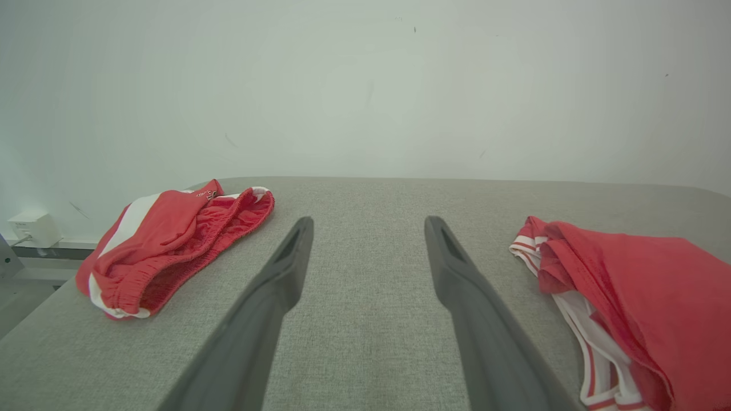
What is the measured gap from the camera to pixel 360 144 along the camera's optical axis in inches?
24.68

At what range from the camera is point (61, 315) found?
235mm

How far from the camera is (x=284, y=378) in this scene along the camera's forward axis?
188mm

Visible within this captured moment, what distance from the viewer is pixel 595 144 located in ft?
2.060

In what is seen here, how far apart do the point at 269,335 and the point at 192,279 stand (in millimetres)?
241

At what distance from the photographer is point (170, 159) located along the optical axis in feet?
2.088

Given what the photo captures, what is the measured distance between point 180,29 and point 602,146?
0.953 m

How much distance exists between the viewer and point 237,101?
0.582 meters

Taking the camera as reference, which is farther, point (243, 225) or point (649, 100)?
point (649, 100)

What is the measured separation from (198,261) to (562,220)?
435 mm

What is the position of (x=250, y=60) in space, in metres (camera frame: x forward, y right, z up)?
(0.547, -0.230, 0.313)

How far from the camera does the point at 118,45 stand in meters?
0.529

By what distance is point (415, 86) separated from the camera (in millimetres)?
571

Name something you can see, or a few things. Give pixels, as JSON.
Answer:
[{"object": "small white box", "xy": [33, 226]}]

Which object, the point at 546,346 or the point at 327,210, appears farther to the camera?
the point at 327,210

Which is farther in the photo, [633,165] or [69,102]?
[633,165]

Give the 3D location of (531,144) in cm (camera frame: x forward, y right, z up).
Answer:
(62.8, 38.5, 16.6)

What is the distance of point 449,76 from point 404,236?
0.419m
